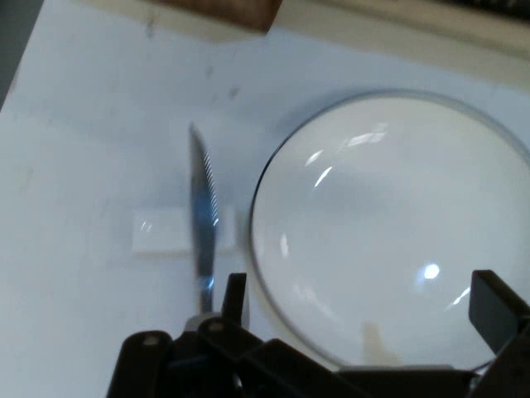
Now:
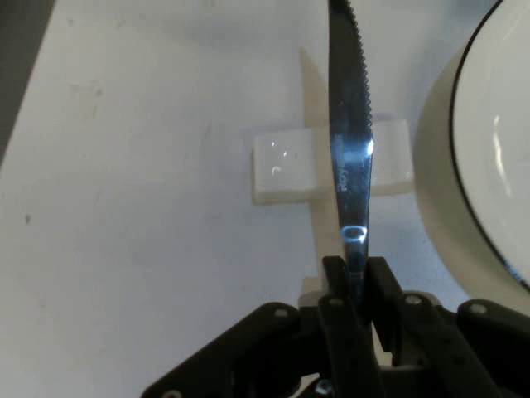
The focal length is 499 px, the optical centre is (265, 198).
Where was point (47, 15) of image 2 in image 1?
out of view
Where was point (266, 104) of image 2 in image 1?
[150, 185]
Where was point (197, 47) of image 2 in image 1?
[105, 140]
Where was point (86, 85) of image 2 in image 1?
[23, 165]
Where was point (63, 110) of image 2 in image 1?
[5, 183]
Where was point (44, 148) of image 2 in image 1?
out of view
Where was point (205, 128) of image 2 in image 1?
[106, 200]
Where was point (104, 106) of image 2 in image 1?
[35, 181]
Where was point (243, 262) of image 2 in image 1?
[124, 299]
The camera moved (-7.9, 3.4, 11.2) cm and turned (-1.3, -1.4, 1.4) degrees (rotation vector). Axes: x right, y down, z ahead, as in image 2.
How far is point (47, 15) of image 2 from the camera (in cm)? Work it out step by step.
Same point in image 1: out of view, so can't triangulate
Depth ≈ 30.8 cm
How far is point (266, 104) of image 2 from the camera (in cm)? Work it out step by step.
Same point in image 1: (150, 185)
Lens distortion: small
Corrected for the turn = (150, 185) rotated by (1.3, 1.4, -1.4) degrees = (162, 176)
Shift in x = 162 − 266 = -104 px
Pixels from centre = 162 − 265 = -103 px
Depth = (focal length × move right − pixels from centre × move ahead) ÷ shift = (499 × (-7.9) − (-103) × 11.2) ÷ (-104) = (-3942.1 − (-1153.6)) ÷ (-104) = -2788.5 ÷ (-104) = 26.8 cm
